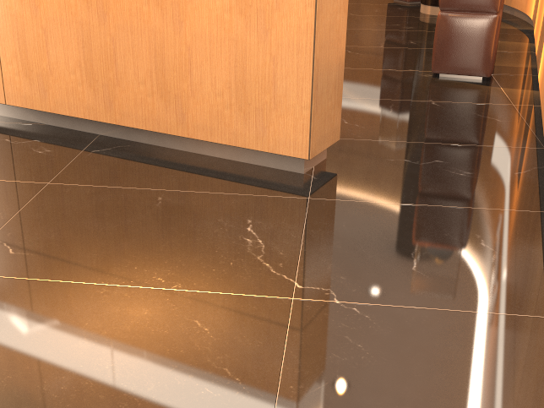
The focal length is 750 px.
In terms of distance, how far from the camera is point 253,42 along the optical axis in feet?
12.6

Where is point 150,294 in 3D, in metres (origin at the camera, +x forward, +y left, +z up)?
(2.77, 0.45, -0.34)

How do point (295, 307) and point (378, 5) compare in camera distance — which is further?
point (378, 5)

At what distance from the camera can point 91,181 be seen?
3.85 meters

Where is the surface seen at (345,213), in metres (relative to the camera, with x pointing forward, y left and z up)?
(3.53, -0.34, -0.04)

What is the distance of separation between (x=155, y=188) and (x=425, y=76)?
126 inches

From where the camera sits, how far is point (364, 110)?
5211mm

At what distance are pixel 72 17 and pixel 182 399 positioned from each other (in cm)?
283

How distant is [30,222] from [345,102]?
2.72 metres

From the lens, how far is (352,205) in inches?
142

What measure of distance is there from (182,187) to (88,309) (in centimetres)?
124

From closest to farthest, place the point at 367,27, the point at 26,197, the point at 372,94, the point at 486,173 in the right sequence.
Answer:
the point at 26,197 < the point at 486,173 < the point at 372,94 < the point at 367,27

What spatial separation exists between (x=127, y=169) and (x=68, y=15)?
103 cm

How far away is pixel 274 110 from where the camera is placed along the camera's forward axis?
3904mm

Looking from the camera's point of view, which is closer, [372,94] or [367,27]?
[372,94]

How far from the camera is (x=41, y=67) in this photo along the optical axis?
455 cm

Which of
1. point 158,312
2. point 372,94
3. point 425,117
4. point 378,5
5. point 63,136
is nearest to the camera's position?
point 158,312

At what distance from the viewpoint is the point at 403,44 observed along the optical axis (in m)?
7.49

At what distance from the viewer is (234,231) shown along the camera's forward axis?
332 cm

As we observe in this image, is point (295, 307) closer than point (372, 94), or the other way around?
point (295, 307)

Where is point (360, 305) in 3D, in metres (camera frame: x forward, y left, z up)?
(2.74, -0.32, -0.37)

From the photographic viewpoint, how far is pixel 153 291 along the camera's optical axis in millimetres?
2791

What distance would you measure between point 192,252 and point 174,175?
3.09 feet
